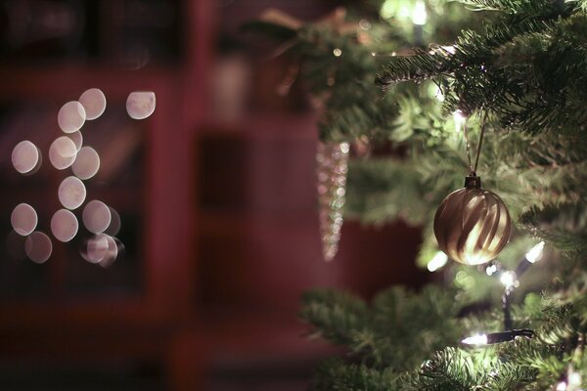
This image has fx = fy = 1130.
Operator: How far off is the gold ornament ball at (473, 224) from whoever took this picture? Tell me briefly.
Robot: The camera sees the gold ornament ball at (473, 224) at a depth of 81.4 centimetres.
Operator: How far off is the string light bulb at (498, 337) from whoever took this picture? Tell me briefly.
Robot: The camera sees the string light bulb at (498, 337) at a depth of 83.1 centimetres.
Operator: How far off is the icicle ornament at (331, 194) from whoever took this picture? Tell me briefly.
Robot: The camera sees the icicle ornament at (331, 194) at a depth of 110.1 centimetres.
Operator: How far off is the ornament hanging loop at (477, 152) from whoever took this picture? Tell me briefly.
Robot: The camera sees the ornament hanging loop at (477, 152) at a depth of 86.2 centimetres.
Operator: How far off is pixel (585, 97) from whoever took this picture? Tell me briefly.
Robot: The camera sees pixel (585, 97) at a depth of 79.4 centimetres.
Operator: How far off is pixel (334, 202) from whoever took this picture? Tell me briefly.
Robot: The camera sees pixel (334, 202) at a depth of 109.9 centimetres.
